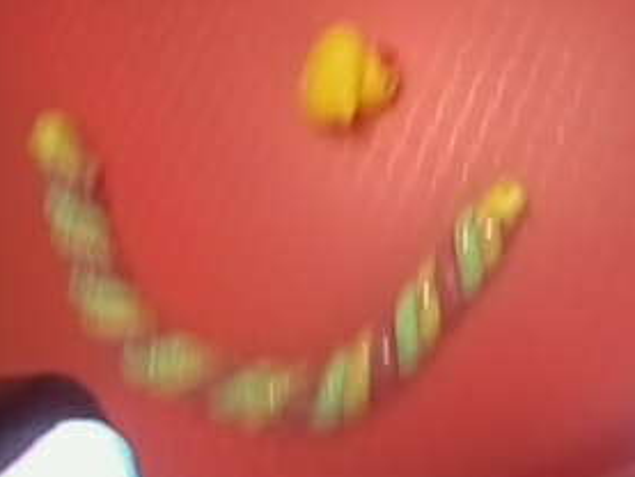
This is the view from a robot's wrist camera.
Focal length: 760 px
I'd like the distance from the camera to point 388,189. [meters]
It's about 0.259 meters away.
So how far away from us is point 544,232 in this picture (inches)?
It's about 9.7 inches away.
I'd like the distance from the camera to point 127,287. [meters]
The camera is 0.278 meters from point 127,287.
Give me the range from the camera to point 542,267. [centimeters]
About 24.5 centimeters from the camera.
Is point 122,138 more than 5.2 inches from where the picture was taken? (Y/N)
Y
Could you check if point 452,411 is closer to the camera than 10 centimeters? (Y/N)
N
